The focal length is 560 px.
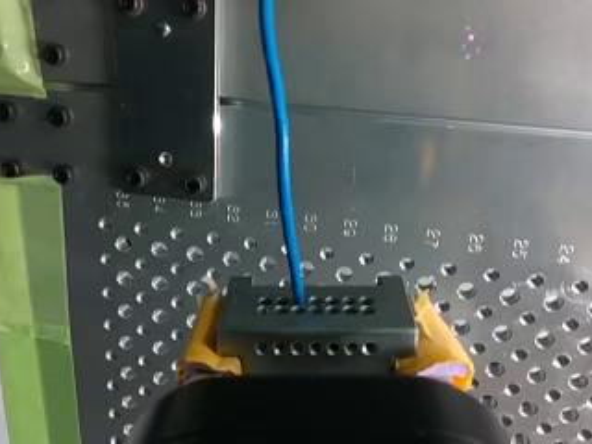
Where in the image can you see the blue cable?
(280, 139)

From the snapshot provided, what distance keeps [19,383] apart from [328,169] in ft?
0.778

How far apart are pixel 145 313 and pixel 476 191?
7.39 inches

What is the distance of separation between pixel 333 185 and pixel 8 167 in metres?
0.171

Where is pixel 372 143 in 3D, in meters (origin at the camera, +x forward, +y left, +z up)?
(0.259, -0.036, 0.036)

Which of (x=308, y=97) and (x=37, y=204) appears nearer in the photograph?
(x=308, y=97)

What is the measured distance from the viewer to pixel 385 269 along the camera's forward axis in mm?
276

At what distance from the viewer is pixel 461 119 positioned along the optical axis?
0.248 meters

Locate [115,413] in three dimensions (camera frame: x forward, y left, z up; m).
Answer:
(0.340, 0.110, -0.117)

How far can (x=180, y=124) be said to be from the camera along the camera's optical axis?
270 millimetres

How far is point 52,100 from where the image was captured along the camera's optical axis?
28.4 cm

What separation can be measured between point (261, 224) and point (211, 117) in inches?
2.28

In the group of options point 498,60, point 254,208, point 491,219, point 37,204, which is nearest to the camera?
point 498,60

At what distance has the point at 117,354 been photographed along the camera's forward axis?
32.4cm

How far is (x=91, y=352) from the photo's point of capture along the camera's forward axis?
327mm

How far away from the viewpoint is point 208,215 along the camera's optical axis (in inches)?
11.27

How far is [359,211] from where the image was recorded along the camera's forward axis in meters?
0.270

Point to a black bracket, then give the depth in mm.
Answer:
(161, 102), 269 mm
